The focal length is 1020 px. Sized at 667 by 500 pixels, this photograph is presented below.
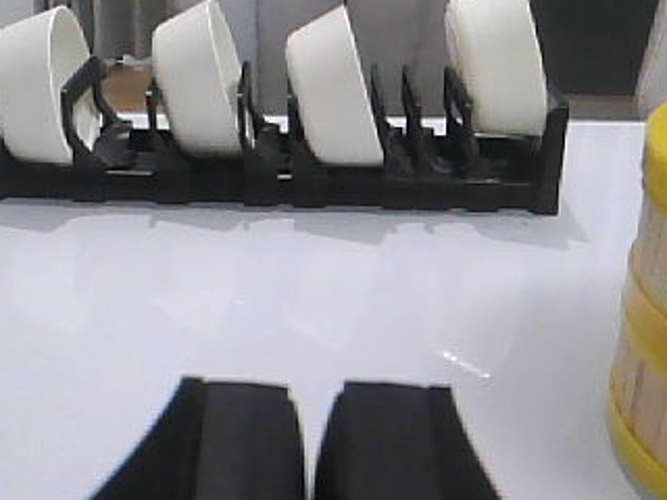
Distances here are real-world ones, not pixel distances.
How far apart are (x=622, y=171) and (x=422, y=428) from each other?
2.402ft

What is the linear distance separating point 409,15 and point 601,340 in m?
0.999

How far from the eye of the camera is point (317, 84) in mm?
681

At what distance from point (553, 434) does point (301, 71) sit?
324 millimetres

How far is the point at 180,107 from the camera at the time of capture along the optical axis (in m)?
0.695

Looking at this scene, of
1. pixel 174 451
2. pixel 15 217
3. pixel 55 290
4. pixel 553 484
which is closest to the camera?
pixel 174 451

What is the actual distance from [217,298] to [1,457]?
0.572 feet

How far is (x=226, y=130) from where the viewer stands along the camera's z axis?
2.303 feet

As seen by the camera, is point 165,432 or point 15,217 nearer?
point 165,432

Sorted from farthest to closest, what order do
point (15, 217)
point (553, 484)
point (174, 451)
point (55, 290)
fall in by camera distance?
1. point (15, 217)
2. point (55, 290)
3. point (553, 484)
4. point (174, 451)

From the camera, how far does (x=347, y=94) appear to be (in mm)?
680

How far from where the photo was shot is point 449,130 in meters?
0.784

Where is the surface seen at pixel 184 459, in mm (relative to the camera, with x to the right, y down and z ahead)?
(-14, 20, 97)

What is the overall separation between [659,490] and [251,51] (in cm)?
118.9

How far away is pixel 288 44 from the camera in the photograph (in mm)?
706

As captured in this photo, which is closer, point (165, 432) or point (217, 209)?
point (165, 432)

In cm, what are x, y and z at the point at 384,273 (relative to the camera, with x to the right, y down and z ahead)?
(3.1, 1.4, 61.4)

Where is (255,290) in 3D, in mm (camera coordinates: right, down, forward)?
(-45, 23, 588)

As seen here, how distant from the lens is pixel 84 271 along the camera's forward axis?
60.3 centimetres

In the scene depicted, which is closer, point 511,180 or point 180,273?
point 180,273

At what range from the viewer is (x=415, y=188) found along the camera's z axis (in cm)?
70.0

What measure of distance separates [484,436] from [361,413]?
366mm

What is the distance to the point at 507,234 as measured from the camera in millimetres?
677
